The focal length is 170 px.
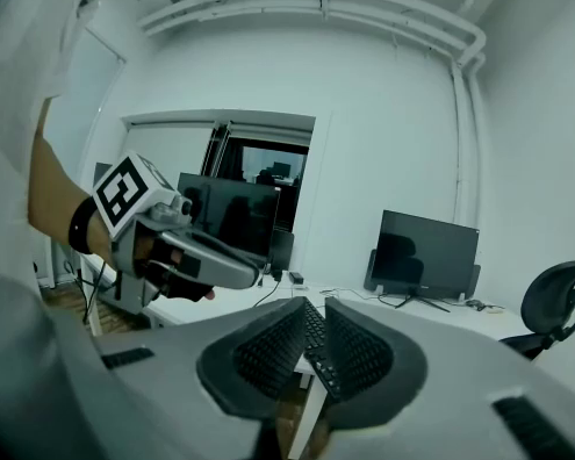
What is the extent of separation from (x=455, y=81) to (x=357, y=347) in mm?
1998

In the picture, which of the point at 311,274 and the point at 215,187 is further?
the point at 311,274

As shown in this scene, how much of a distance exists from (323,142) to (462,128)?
3.648 ft

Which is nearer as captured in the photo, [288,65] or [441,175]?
[441,175]

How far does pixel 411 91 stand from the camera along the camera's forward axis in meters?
0.897

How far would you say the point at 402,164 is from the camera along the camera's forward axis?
95.2cm

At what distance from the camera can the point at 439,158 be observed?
2.933 ft

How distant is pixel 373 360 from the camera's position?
0.062m

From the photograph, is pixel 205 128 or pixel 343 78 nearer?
pixel 343 78

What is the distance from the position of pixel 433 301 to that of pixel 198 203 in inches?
59.37

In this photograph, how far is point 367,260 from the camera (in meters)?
1.019

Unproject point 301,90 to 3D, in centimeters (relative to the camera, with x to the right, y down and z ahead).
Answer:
(7.0, -102.0, 105.7)

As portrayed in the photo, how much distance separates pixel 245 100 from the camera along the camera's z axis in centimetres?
113.7

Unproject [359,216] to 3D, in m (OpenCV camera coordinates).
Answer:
(0.443, -0.079, 1.020)

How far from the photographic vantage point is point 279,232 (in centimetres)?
101.2

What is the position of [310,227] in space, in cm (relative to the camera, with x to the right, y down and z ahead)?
(14.2, -1.7, 107.7)

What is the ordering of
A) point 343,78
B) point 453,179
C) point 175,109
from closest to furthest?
point 453,179, point 343,78, point 175,109

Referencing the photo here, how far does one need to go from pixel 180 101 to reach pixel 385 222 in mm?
1897

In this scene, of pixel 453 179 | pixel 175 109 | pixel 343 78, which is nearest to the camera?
pixel 453 179

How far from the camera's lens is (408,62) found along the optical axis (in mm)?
876

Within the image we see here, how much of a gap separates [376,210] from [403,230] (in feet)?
0.859

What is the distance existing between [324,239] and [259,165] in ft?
2.718

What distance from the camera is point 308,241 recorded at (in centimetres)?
108.2
